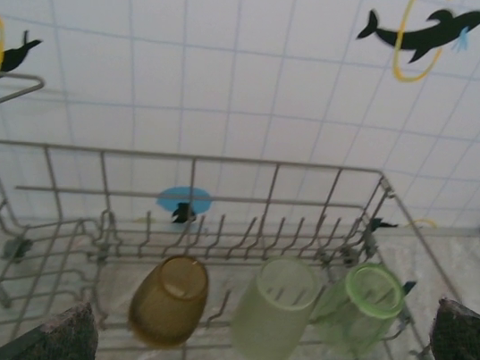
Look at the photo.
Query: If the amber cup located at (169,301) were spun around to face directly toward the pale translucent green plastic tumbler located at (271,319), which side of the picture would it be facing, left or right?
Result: right
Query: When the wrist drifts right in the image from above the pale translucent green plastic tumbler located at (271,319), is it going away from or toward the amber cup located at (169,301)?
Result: away from
